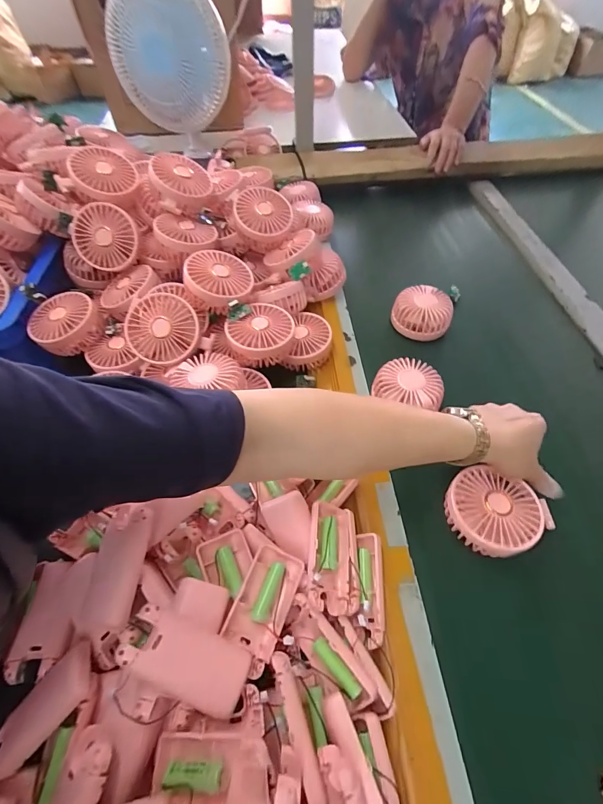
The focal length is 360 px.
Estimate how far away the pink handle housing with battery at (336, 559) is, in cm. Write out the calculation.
Opposite edges: (329, 504), (335, 617)
Real span: about 10.7 cm
Apparent span = sqrt((335 - 329)^2 + (617 - 504)^2) = 113 px
Depth = focal length * real span / apparent span = 360 * 10.7 / 113 = 34.1 cm
